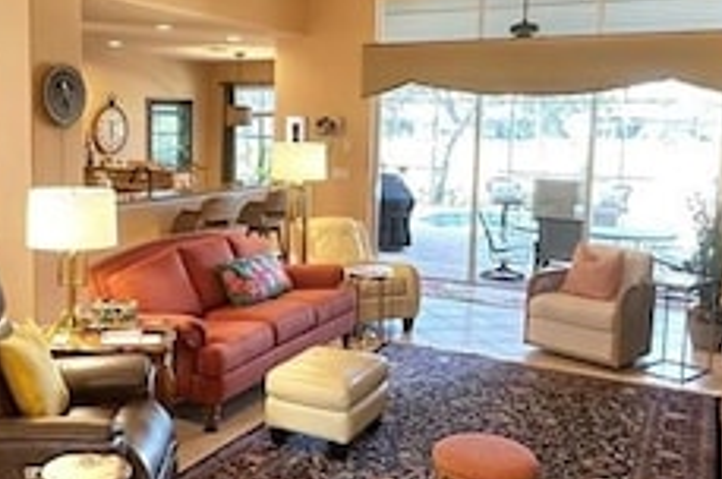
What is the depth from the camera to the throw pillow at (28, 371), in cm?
307.4
